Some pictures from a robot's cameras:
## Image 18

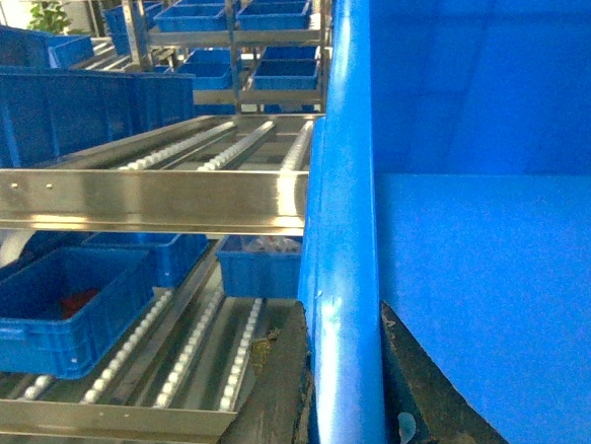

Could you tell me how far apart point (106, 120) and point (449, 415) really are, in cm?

105.5 cm

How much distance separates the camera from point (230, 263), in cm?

126.2 cm

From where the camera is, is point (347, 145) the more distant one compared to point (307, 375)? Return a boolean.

true

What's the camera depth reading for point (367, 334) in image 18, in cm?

8.6 cm

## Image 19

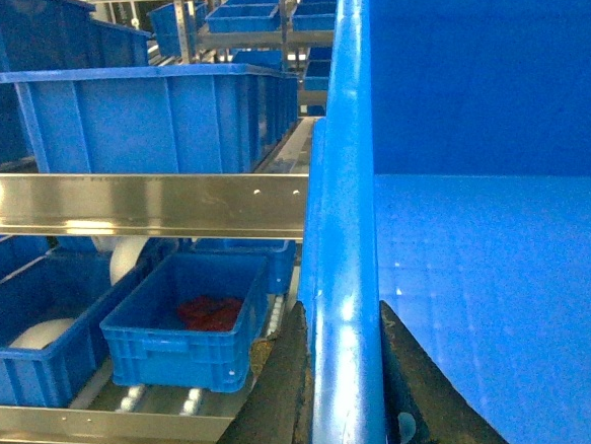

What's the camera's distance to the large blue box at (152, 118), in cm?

57.7 cm

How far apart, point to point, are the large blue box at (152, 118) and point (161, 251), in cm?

77.8 cm

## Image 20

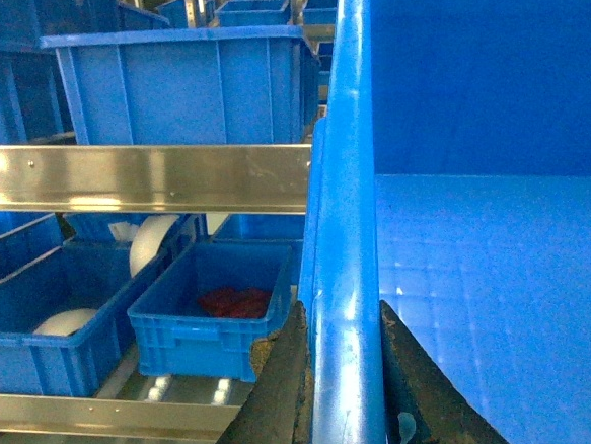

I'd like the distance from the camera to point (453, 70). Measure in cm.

23.4 cm

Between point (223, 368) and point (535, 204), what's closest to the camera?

point (535, 204)

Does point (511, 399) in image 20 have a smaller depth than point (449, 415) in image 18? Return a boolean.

false

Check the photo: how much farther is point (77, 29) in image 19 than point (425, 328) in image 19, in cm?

68.5 cm

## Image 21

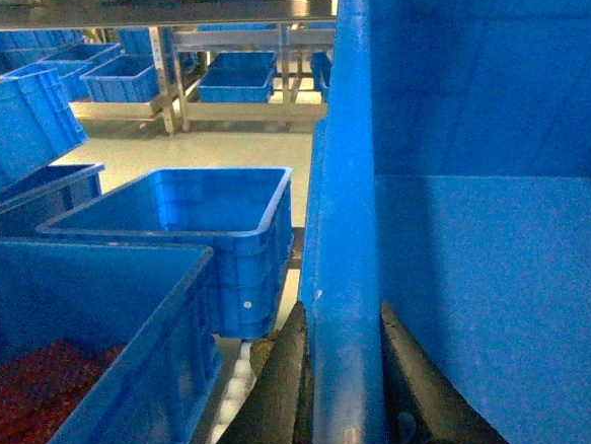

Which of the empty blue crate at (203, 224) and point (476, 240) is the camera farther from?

the empty blue crate at (203, 224)

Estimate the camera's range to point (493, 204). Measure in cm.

30.2 cm

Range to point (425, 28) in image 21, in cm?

22.3 cm

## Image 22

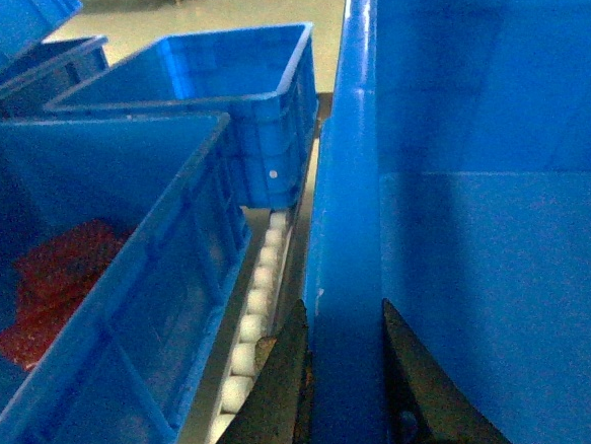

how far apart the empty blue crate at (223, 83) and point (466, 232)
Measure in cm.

73.7 cm

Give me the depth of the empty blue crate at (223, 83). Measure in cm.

89.9 cm

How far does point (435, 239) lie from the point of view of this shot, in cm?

29.1 cm

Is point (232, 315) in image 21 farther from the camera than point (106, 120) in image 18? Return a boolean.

false

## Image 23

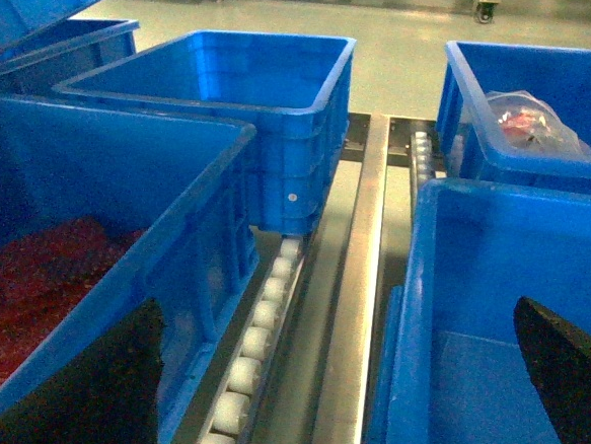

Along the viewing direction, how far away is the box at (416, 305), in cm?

21.1 cm

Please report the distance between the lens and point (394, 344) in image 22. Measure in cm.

7.8 cm

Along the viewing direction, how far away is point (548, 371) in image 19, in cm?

23.4 cm

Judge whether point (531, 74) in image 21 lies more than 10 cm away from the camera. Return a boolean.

true

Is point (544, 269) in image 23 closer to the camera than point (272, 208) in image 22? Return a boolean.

true

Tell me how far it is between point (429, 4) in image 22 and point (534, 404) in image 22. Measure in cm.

23.0 cm

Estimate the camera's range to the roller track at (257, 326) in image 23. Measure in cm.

42.3 cm

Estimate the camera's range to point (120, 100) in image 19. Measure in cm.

57.4 cm

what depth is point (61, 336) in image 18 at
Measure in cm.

91.7 cm

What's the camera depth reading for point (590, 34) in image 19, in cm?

21.3 cm

